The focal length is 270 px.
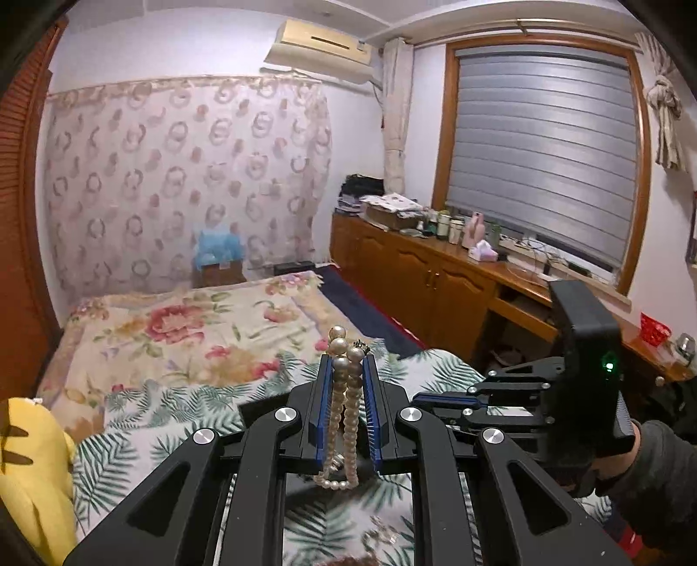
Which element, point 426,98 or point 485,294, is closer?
point 485,294

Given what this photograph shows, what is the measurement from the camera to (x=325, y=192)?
7.032ft

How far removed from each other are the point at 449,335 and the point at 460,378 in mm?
1123

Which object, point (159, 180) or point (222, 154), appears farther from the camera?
point (222, 154)

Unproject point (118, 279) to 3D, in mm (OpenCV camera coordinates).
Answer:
(-1677, -121, 1422)

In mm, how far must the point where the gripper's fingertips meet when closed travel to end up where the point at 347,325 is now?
980

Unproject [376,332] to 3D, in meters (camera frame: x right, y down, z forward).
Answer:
(0.115, 0.146, 1.073)

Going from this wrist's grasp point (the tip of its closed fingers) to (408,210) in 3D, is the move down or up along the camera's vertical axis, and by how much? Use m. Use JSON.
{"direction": "up", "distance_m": 0.603}

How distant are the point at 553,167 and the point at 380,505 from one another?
1.787 meters

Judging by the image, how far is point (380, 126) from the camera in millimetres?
2107

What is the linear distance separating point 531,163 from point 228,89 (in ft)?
6.883

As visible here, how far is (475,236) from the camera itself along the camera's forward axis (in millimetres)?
1482

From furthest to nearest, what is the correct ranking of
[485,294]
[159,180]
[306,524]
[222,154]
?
[222,154], [159,180], [485,294], [306,524]

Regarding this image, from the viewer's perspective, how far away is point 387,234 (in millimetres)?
1788

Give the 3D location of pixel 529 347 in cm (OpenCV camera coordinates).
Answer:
(111.5, 31.7, 135.9)

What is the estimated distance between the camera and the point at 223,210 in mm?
1756

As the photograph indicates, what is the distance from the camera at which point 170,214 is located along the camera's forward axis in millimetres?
1521

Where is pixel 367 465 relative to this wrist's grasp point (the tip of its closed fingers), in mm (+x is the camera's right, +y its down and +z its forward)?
(21, 148, 117)

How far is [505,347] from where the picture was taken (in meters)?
1.499

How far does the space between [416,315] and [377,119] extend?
70.41 inches

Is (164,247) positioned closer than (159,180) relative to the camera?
No

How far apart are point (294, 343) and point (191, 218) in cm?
136.3

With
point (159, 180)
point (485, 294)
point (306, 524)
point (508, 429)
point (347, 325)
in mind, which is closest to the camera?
point (508, 429)

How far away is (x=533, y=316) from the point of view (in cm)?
104.6

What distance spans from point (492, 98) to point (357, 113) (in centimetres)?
115.8

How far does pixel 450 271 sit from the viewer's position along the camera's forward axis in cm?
142.5

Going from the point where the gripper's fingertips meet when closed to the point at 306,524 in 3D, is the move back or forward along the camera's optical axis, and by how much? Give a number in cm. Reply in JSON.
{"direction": "forward", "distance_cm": 7.3}
